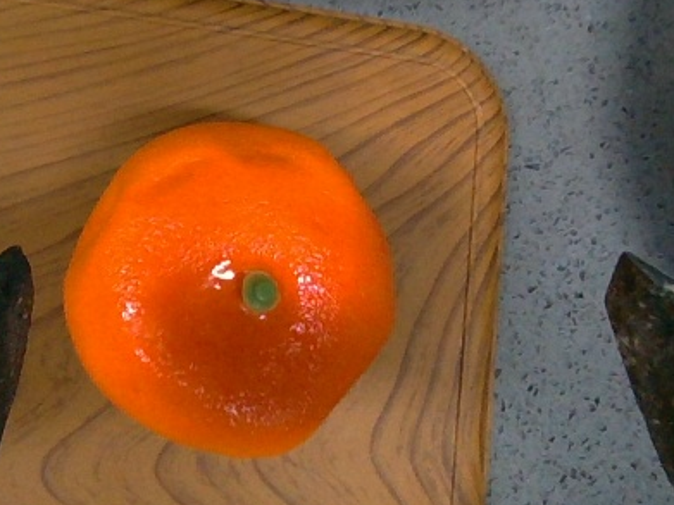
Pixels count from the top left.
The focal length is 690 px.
Is the claim 'the orange near (x=228, y=286) is not on the left side of the photo' correct? Answer: No.
If the orange near (x=228, y=286) were pushed directly toward the centre of the photo, which way would it move in the image, left or right? Answer: Right.
